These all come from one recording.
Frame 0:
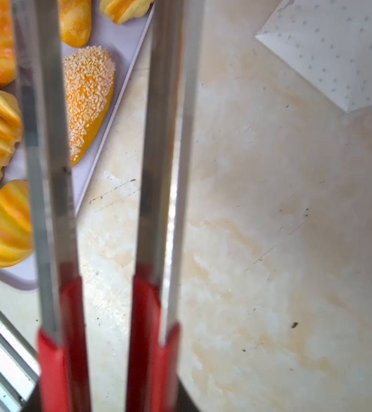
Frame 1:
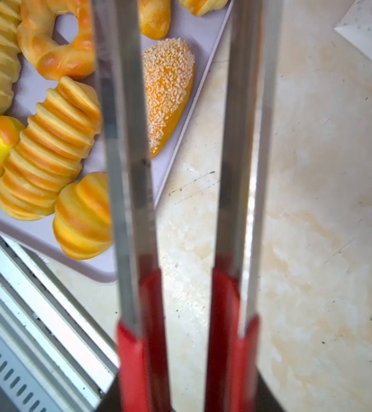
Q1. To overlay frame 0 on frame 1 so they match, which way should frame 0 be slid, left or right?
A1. Right.

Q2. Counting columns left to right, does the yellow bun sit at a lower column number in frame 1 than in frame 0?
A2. No.

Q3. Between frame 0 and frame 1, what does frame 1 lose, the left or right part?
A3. Right.

